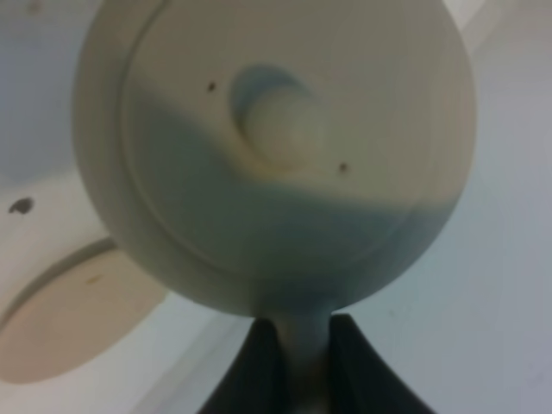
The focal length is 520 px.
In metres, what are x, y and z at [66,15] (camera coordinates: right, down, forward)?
(-0.069, -0.063, 0.175)

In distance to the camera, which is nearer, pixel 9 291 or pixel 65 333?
pixel 9 291

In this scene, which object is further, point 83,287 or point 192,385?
point 192,385

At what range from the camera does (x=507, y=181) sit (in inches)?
17.70

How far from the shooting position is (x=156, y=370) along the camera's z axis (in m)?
0.469

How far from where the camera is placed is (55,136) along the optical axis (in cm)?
20.7

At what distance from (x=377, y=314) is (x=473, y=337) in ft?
0.265

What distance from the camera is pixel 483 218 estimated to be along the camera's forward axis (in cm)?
45.2

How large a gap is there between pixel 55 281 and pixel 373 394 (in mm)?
223

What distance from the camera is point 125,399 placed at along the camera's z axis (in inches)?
18.32

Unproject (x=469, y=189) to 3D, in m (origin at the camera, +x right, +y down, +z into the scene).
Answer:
(0.167, -0.016, 0.459)

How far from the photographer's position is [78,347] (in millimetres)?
317

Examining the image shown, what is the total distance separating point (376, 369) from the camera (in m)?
0.091

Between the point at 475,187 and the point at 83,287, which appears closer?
the point at 83,287

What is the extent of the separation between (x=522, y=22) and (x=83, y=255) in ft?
1.350

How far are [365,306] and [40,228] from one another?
0.311 metres

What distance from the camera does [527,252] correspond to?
1.429 feet

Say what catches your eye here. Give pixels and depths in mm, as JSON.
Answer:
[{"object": "pot", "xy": [70, 322], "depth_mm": 293}]
